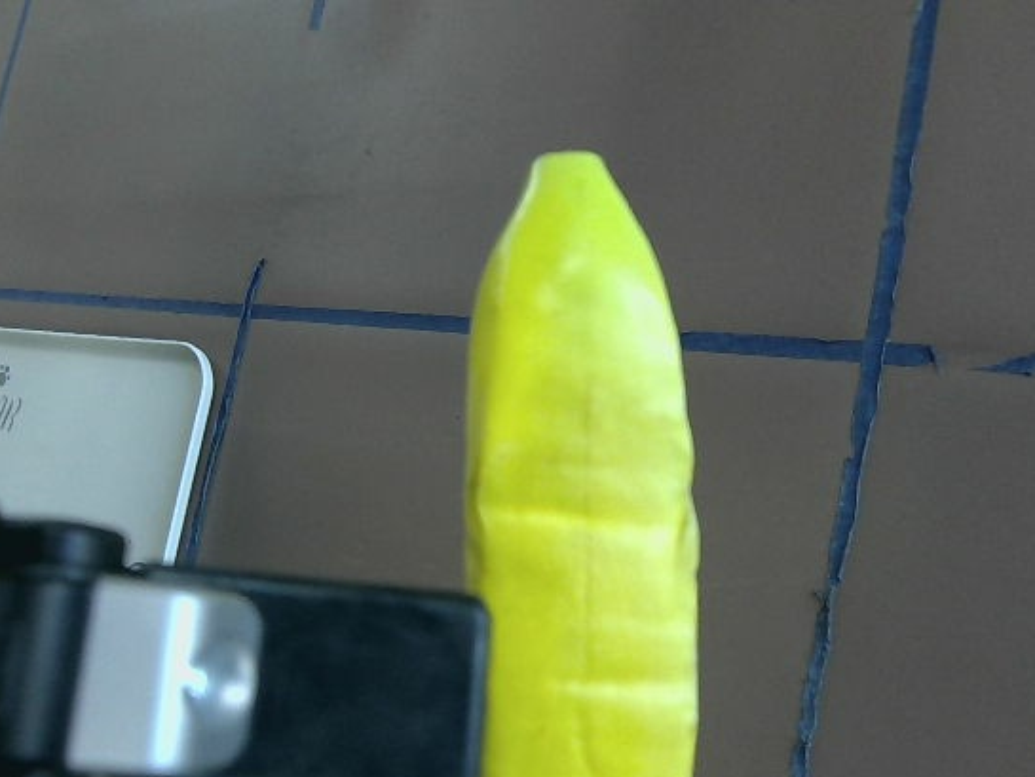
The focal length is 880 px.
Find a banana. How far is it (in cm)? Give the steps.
Position in the image: (583, 536)
Edges: (468, 531), (697, 531)
Apparent size = 697 - 468 = 229 px
Actual size ≈ 3.3 cm
Distance = focal length * actual size / apparent size = 880 * 3.3 / 229 = 12.7 cm
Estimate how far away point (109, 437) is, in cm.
65.2
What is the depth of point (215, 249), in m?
0.630
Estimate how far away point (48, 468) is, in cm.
68.4
